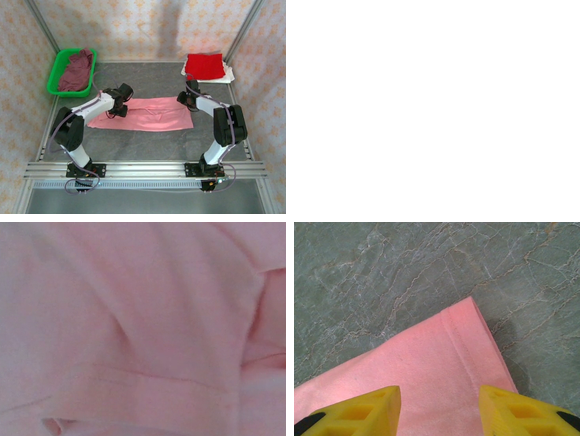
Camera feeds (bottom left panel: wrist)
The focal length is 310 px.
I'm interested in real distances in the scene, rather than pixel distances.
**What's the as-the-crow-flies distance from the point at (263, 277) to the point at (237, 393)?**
Around 5.5 centimeters

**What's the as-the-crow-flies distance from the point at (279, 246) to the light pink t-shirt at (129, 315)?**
Around 7.4 centimeters

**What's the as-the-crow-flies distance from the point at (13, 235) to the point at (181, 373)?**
Around 10.5 centimeters

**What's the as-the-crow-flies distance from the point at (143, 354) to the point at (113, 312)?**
Around 2.5 centimeters

